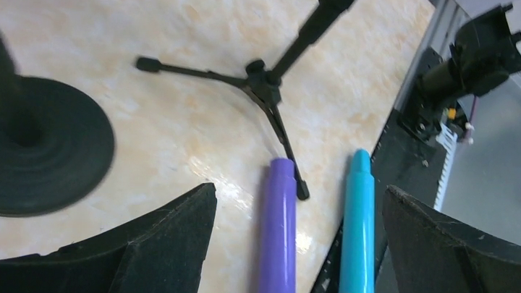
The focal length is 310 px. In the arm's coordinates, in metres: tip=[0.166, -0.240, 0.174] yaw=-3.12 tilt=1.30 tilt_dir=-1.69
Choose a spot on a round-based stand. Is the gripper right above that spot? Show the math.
Round-based stand: pixel (42, 176)
Where the gripper would land: (215, 236)
Offset right in the picture ≈ -0.134 m
Offset up in the picture ≈ 0.033 m
Picture right, in the arm's axes = (cos(yaw), sin(yaw)) = (cos(-3.12), sin(-3.12)) = (-1.000, -0.022)
Picture up, in the arm's axes = (-sin(yaw), cos(yaw)) = (0.022, -1.000)
Move = offset right × picture right + offset up × picture up = -0.134 × (-1.000, -0.022) + 0.033 × (0.022, -1.000) = (0.135, -0.030) m
Target = tip + move = (0.166, -0.240) + (0.135, -0.030) = (0.301, -0.270) m
Distance to move = √(0.135² + (-0.030)²) = 0.138 m
Lined up (within 0.02 m)? 0.138 ≥ 0.02, so no
